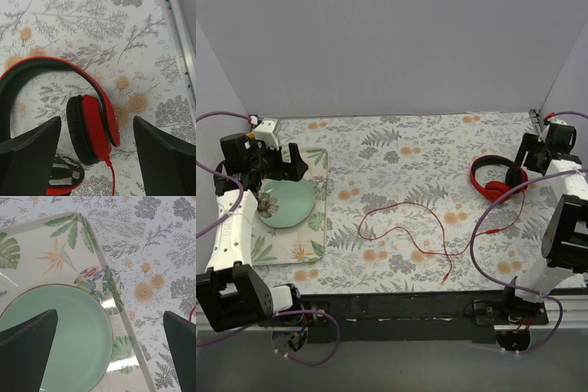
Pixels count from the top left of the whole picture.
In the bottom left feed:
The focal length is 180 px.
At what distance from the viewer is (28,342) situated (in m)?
0.104

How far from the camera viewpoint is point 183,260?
392 mm

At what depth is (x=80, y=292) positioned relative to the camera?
1.089 ft

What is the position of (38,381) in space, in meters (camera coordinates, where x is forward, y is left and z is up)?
(0.119, 0.038, -0.056)

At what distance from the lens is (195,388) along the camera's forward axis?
0.300 feet

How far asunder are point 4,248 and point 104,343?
0.857ft

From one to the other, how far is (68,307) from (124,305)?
10.2 centimetres

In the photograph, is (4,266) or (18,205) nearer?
(4,266)

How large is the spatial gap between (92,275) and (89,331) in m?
0.110

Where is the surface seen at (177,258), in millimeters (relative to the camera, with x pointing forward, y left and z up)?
(392, -177, 77)

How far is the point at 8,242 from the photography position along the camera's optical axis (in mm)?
364

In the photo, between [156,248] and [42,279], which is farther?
[156,248]

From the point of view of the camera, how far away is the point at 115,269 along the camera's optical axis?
0.377m

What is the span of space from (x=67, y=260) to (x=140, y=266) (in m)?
0.152

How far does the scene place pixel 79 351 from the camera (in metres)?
0.326

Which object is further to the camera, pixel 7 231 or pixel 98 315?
pixel 7 231

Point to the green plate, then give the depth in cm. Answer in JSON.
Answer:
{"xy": [59, 338], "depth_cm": 32.9}

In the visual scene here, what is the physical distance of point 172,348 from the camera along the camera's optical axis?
0.127 metres
